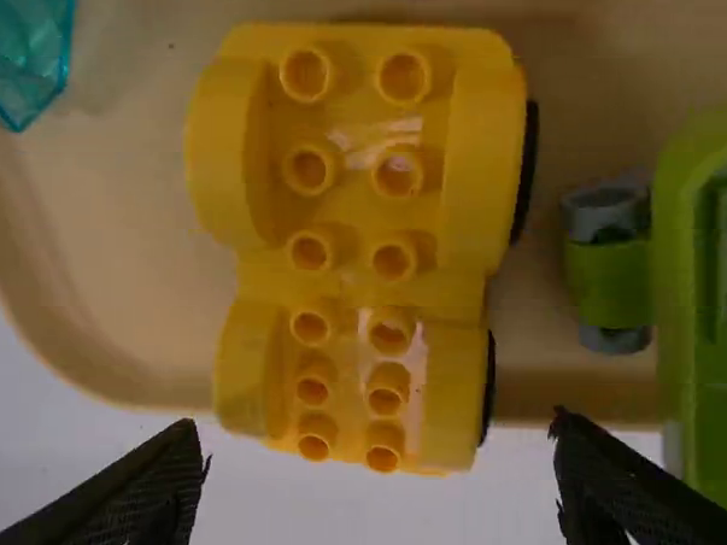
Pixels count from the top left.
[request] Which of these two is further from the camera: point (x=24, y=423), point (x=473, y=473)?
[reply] point (x=24, y=423)
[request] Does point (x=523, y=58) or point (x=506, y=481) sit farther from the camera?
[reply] point (x=506, y=481)
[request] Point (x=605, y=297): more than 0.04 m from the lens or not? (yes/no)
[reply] yes
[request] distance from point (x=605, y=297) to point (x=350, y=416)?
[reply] ~0.056 m
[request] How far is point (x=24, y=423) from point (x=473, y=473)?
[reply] ~0.165 m
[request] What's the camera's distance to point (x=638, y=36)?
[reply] ~0.086 m
